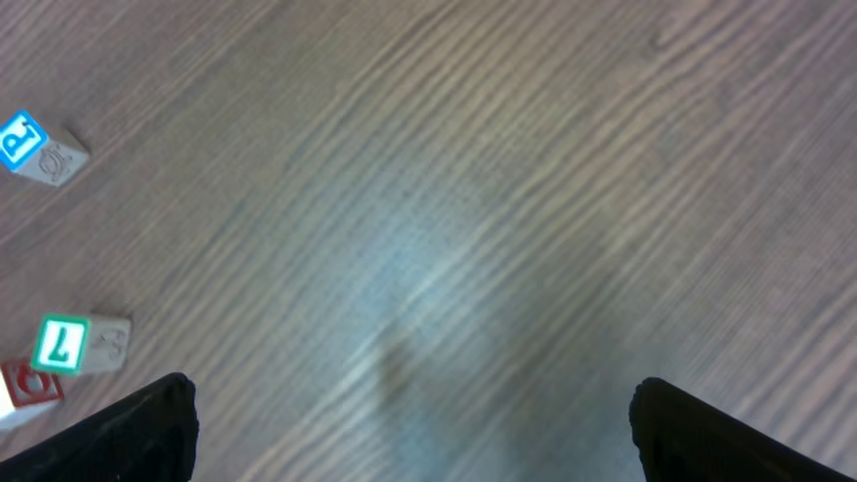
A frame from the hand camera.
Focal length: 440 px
Operator: Give me the range from the camera to the whitish printed cube seen at (43,154). (in inches) Just the number.
Robot: 10.4
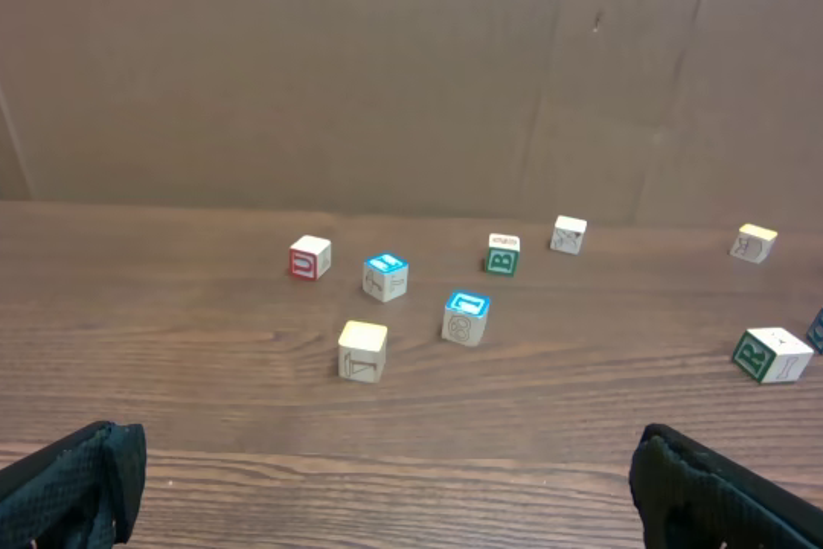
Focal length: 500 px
Operator: Give me the range from the camera to the whitish printed cube seen at (771,356). (in inches) Just the number.
Robot: 14.1
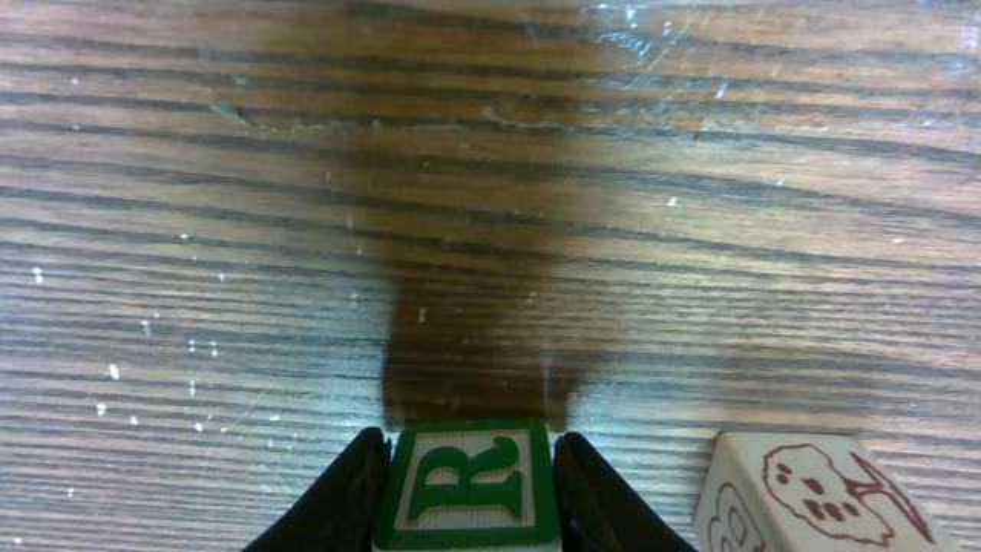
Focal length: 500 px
Operator: Give me the range from the camera to the green-R cube seen at (468,500). (in inches) Just the number.
Robot: 3.2
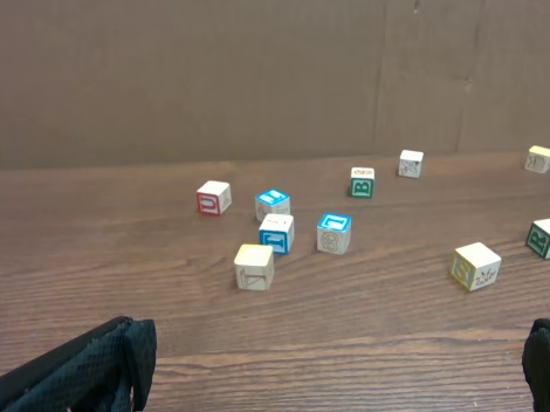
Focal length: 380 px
Operator: Give me the range from the camera to the tree-printed cube seen at (475,267). (in inches) Just the number.
Robot: 13.3
